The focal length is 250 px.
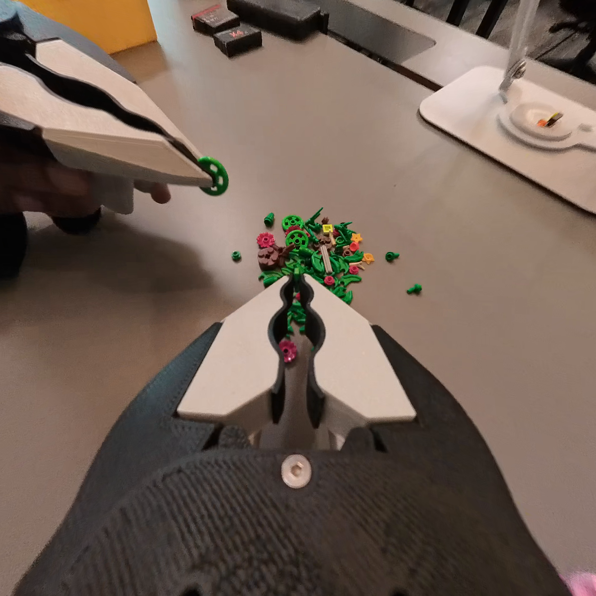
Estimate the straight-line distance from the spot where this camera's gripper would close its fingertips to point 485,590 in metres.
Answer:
0.132

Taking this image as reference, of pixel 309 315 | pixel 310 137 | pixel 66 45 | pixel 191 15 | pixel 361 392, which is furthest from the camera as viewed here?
pixel 191 15

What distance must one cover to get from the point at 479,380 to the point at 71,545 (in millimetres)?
201

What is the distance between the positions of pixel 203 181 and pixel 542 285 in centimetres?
25.5

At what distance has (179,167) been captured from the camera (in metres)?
0.121

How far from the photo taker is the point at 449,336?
0.583 ft

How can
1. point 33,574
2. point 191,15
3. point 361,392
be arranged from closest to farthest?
point 33,574
point 361,392
point 191,15

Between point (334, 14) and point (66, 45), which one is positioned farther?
point (334, 14)

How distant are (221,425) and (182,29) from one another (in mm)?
523

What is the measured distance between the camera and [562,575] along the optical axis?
0.414ft

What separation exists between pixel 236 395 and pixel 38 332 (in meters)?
0.191

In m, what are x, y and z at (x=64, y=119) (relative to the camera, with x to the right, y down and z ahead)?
(-0.098, -0.075, 0.105)

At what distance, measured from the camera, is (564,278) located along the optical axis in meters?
0.200

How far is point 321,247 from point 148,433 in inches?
6.37

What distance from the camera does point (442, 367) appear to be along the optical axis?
0.554 ft

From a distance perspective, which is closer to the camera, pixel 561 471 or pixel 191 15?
pixel 561 471

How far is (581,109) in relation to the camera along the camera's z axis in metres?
0.293

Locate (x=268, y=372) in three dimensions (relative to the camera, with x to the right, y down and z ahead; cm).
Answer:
(-0.9, 2.2, 7.5)

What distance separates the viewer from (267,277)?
190 mm

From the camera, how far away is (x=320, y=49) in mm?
342

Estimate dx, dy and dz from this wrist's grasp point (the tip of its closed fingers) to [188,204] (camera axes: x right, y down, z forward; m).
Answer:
(-0.097, -0.068, 0.069)

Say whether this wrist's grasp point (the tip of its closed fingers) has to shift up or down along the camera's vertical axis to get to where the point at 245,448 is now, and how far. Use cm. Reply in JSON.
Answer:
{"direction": "down", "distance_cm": 4.8}

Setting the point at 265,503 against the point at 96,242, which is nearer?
the point at 265,503

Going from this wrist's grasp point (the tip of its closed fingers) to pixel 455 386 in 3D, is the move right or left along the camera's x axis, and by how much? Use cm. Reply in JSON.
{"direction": "right", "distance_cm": 10.3}

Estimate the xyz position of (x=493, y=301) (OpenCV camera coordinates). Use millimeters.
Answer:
(149, 3, 190)

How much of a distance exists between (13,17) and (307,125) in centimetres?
21.9

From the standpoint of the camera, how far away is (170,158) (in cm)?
11.9
